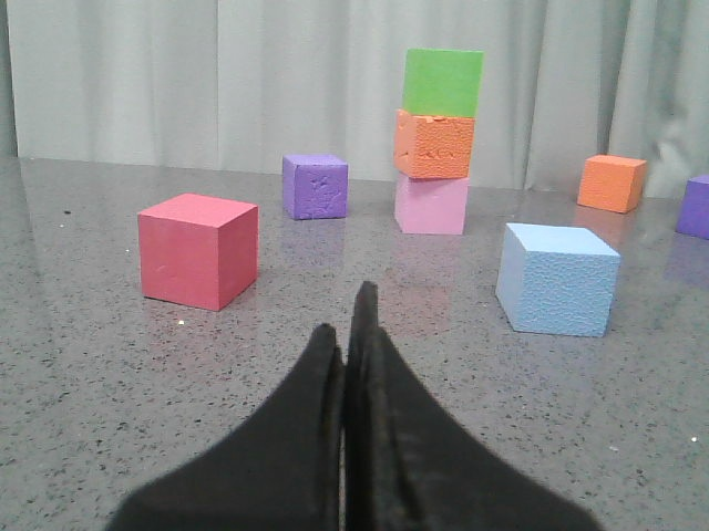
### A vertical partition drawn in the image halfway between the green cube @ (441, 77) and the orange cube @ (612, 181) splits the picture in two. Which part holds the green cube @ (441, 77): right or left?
left

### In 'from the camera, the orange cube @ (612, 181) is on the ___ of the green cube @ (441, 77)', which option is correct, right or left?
right

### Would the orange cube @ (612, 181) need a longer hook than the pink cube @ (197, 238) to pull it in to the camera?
yes

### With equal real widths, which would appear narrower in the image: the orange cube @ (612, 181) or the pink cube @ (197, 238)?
the orange cube

